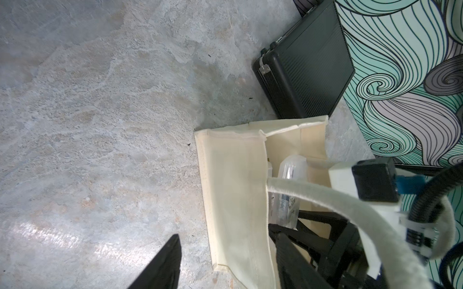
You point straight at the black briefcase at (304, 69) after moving 160 mm to the right and 71 mm up.
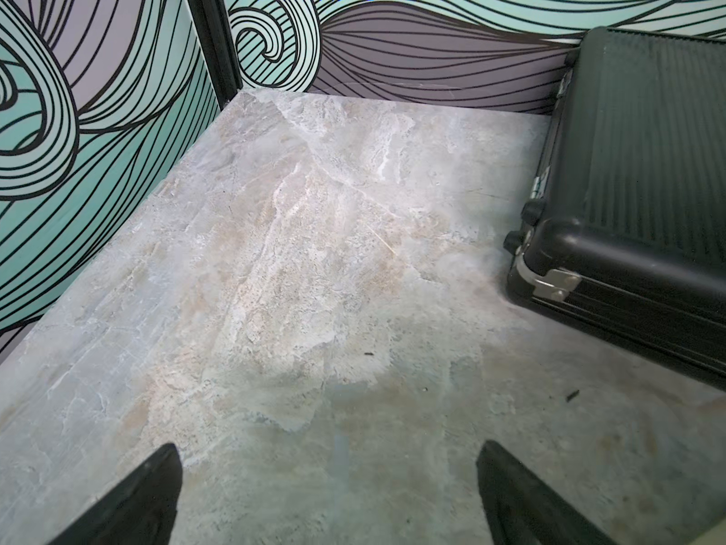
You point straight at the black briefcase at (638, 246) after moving 146 mm to the right and 36 mm up.
